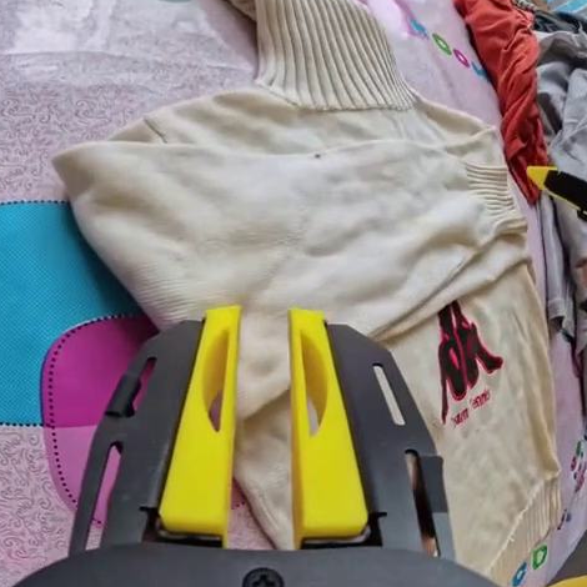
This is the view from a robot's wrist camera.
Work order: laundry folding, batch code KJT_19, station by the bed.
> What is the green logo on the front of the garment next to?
The logo isn't green; it's black with red edging, and there is small red lettering beneath it.
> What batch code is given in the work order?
The batch code is KJT_19.
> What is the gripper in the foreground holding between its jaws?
It isn't gripping anything.
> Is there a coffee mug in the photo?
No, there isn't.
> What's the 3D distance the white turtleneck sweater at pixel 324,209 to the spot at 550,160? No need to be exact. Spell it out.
Four hundred eighty-eight millimetres.
